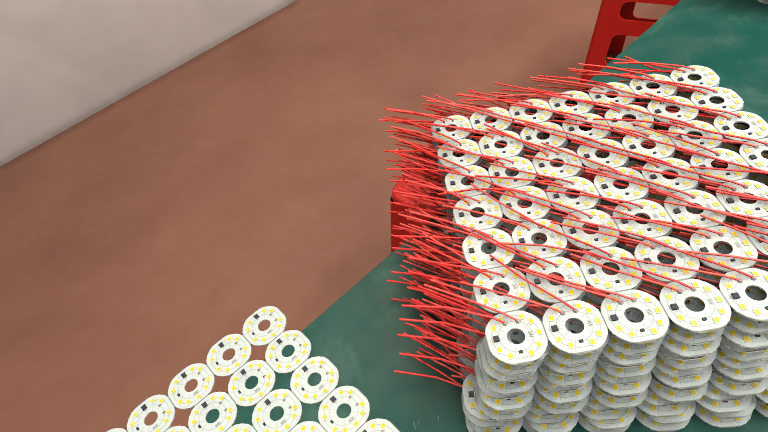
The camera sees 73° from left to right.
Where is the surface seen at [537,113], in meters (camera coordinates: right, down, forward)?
(0.117, -0.078, 0.399)

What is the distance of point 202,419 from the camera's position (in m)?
0.338

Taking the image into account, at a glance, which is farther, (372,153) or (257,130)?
(257,130)

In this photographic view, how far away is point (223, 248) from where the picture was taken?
151.4 cm

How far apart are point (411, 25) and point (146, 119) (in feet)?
3.799

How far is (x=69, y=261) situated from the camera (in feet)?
5.247

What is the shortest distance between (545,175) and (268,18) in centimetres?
246.9

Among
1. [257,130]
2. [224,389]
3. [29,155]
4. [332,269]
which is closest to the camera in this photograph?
[224,389]

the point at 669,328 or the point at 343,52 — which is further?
the point at 343,52

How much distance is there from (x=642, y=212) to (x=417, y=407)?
181mm

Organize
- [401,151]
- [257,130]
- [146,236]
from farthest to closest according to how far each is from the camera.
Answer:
[257,130], [146,236], [401,151]

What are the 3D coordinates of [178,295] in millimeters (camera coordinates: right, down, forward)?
(-560, 217, 1423)

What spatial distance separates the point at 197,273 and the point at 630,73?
4.273ft

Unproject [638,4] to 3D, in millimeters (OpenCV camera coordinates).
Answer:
(976, -811, 2000)

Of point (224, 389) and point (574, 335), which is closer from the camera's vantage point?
point (574, 335)

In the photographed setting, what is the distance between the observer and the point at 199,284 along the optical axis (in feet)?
4.711

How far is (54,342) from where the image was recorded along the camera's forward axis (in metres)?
1.390

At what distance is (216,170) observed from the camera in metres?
1.777

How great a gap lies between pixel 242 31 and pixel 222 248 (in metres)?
1.394

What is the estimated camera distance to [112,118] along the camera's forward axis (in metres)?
2.151

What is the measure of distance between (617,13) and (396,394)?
1.424 metres

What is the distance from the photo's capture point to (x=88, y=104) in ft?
7.140

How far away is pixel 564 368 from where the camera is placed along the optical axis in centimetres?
27.3
